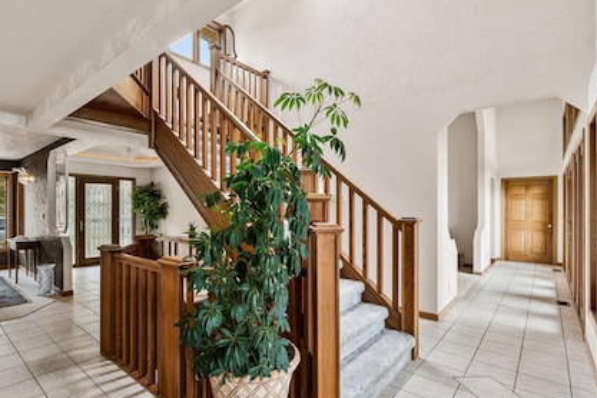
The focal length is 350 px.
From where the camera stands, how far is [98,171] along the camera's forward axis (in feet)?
24.5

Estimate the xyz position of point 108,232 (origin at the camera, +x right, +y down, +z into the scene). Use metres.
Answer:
(-4.56, 0.80, 7.68)

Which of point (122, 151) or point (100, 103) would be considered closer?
point (100, 103)

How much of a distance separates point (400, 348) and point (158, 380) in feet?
6.17

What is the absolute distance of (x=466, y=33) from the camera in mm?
4069

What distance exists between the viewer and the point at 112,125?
12.3 feet

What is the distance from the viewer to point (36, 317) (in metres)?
3.76

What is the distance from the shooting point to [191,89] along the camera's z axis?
140 inches

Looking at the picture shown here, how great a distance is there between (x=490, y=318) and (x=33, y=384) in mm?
4667

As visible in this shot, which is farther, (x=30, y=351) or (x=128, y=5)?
(x=30, y=351)

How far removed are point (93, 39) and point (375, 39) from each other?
11.3 feet

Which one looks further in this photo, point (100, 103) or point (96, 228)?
point (96, 228)

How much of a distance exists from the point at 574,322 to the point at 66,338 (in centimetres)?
552

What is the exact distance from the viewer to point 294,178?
76.0 inches

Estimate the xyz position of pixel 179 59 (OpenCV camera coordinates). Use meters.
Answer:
(-2.03, -2.32, 5.64)

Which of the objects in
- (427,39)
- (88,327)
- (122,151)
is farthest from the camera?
(122,151)

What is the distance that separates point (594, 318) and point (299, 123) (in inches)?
146

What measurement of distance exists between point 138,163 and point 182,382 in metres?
6.56

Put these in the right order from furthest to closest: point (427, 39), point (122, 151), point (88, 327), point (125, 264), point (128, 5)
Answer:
point (122, 151) → point (427, 39) → point (88, 327) → point (125, 264) → point (128, 5)

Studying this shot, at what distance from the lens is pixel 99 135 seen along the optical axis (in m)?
4.06

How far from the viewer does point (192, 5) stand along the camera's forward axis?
161cm

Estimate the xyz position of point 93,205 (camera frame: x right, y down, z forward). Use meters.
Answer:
(-4.73, 0.15, 7.39)

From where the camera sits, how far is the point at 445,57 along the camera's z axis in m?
4.18
